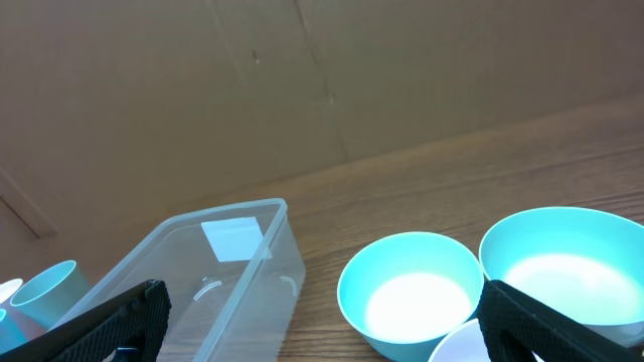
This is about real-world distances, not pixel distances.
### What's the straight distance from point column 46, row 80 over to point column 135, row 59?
21.0 centimeters

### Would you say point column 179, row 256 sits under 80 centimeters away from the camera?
yes

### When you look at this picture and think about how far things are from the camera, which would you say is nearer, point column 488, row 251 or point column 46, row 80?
point column 488, row 251

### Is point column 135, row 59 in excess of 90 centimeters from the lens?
no

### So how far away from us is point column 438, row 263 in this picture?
30.9 centimeters

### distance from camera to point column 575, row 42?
48.4 centimeters

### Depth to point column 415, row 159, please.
55.7 centimeters

